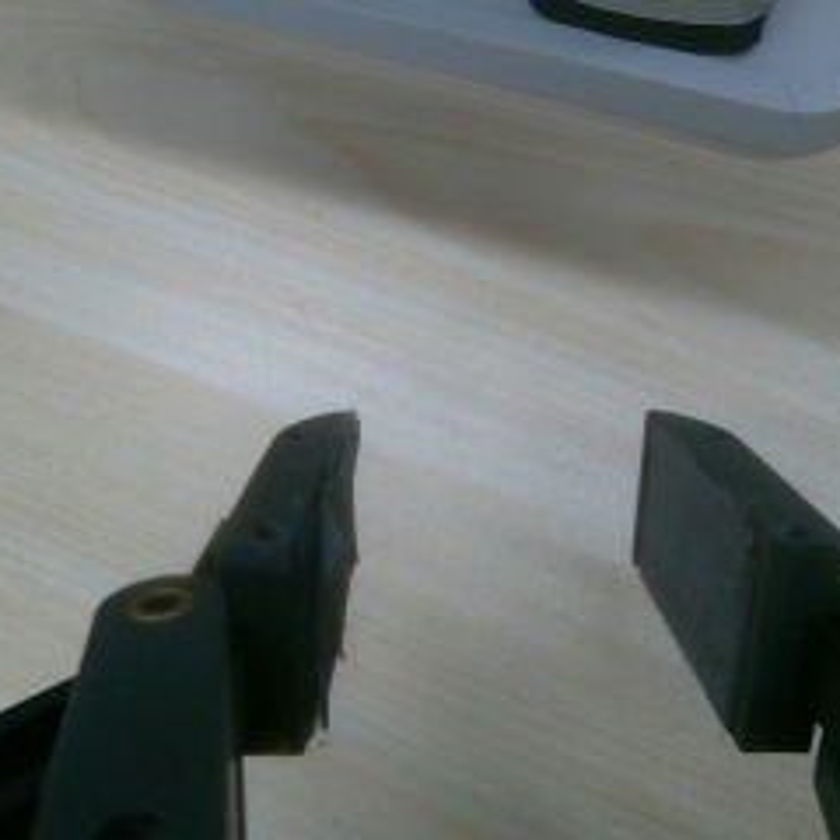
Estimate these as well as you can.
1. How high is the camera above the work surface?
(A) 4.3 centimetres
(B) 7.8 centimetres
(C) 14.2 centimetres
C
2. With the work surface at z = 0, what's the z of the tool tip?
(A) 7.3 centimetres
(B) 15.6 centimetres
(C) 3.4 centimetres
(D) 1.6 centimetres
C
